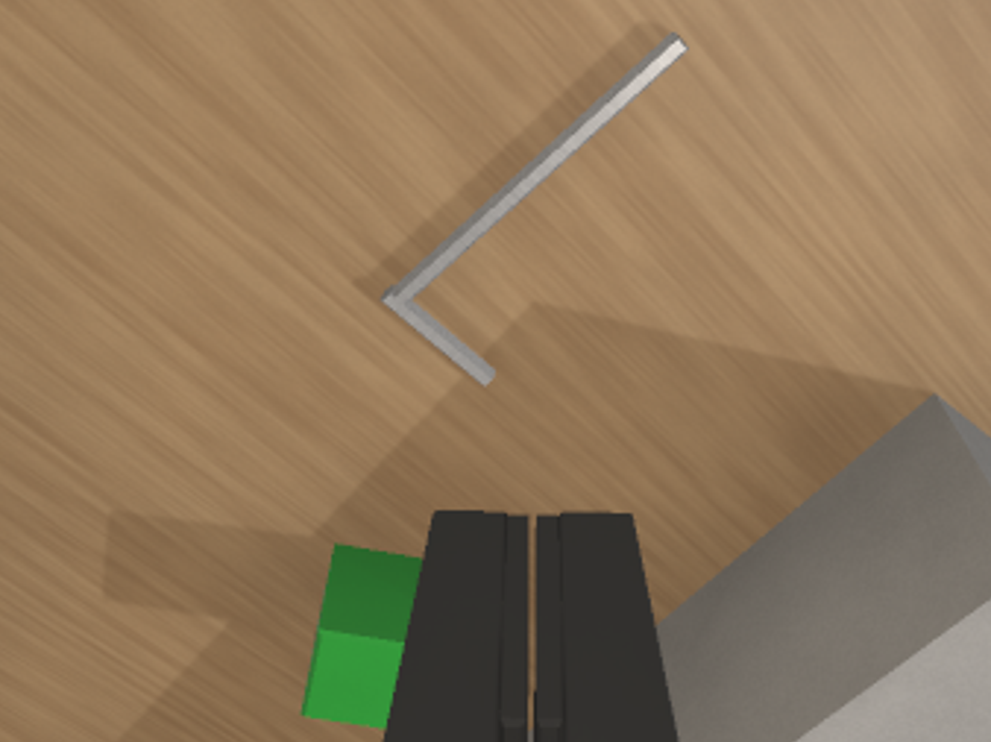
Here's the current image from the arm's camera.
Is the block at pixel <919, 667> less than 2 inches from the gripper's fingertips? Yes or no?
=> No.
whats the distance to the block at pixel <359, 634> from the gripper fingers
I need it in inches.
=> 3.7 inches.
How far do the arm's fingertips sit from the hex key at pixel <511, 197> (inches)?
=> 3.2 inches.
Compute the lateral displacement of the point at <731, 722> from the center of the fingertips. I need it in inches.
=> 1.4 inches right.
Forward gap along the approach axis between gripper tips and the point at <731, 722> (inches)?
=> 2.1 inches.
